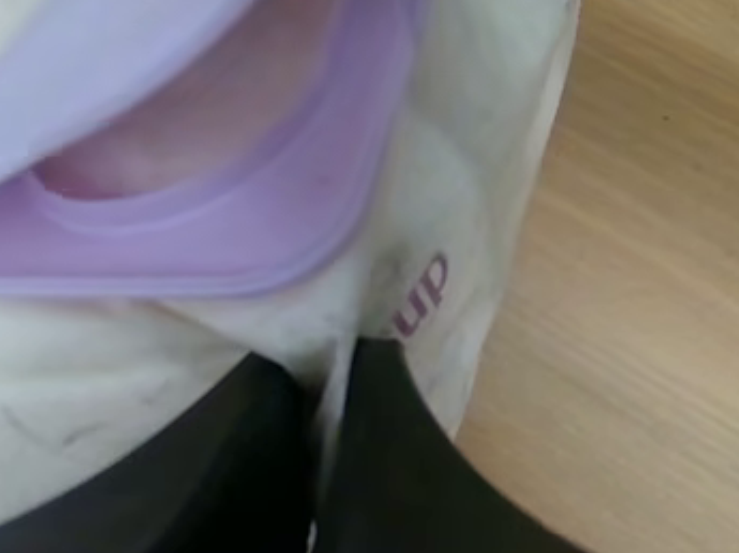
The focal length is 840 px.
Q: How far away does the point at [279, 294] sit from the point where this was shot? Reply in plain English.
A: 4.2 inches, roughly.
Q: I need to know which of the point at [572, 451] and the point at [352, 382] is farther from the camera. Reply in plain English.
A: That would be the point at [572, 451].
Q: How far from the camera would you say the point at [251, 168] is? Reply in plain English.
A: The point at [251, 168] sits about 4.4 inches away.
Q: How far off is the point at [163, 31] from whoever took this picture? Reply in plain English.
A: 4.7 inches.
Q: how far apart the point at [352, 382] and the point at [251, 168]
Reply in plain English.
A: Roughly 1.2 inches in a straight line.
